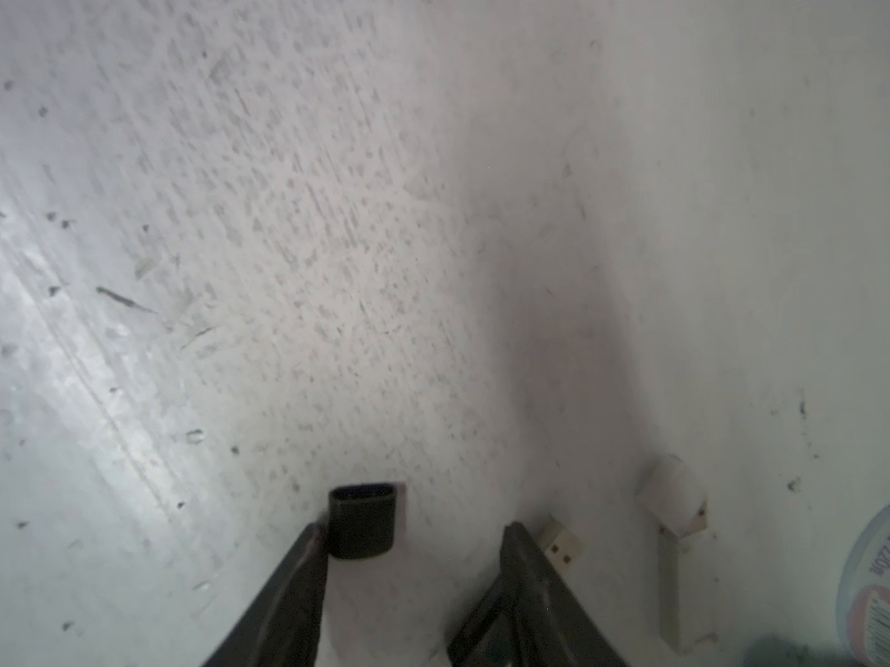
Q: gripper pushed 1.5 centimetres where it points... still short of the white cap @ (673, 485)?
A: Yes
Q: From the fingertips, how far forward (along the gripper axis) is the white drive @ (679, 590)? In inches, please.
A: 0.6 inches
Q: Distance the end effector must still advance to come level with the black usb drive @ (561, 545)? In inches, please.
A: 0.5 inches
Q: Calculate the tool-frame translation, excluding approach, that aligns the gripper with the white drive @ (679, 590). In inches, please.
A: Right 3.5 inches, down 1.7 inches
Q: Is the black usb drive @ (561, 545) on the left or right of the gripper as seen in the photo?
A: Right
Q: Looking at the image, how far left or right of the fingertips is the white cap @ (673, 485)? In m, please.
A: Right 0.085 metres
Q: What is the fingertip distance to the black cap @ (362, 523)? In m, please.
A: 0.015 metres
